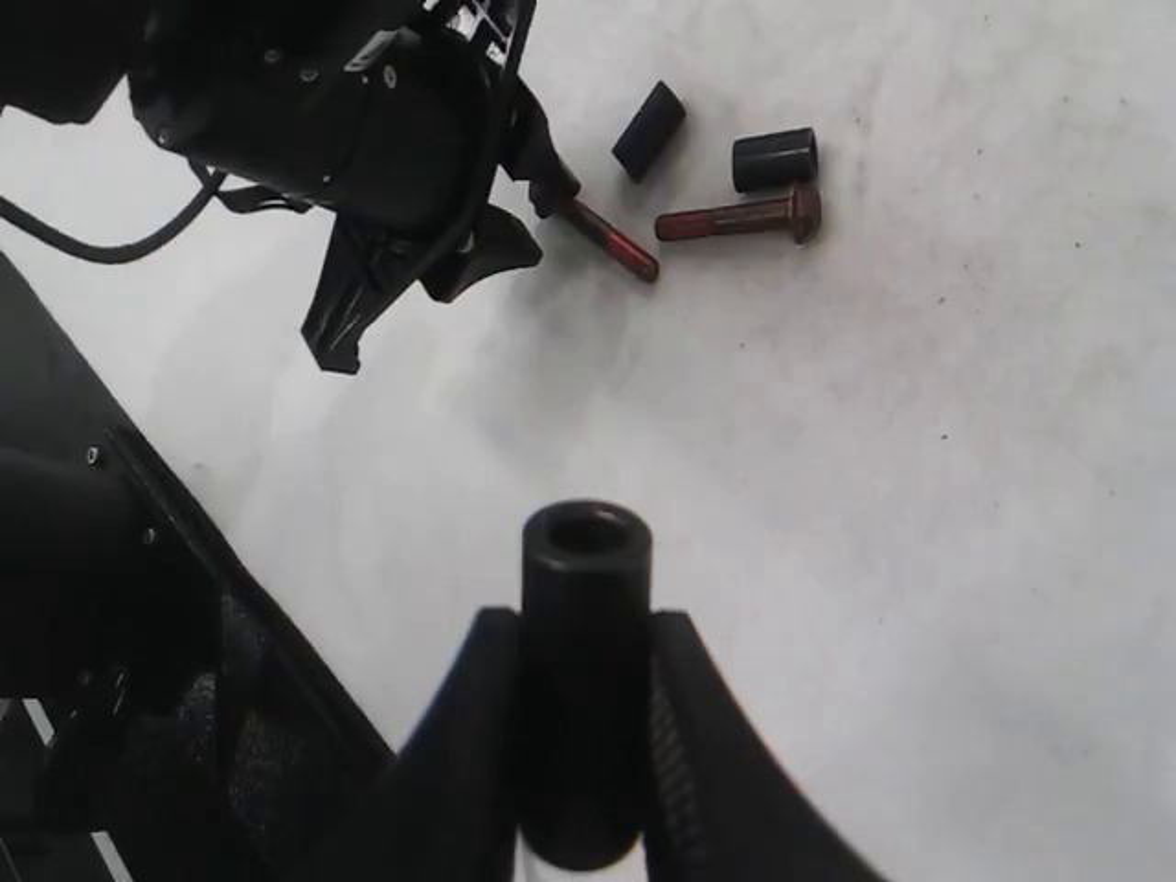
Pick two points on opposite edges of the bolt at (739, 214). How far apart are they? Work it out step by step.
True span ≈ 5.9 cm
Edge pixels: (669, 214), (820, 214)
Apparent span = 820 − 669 = 151 px
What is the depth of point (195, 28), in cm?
22.5
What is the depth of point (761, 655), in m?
0.312
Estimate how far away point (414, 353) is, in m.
0.411
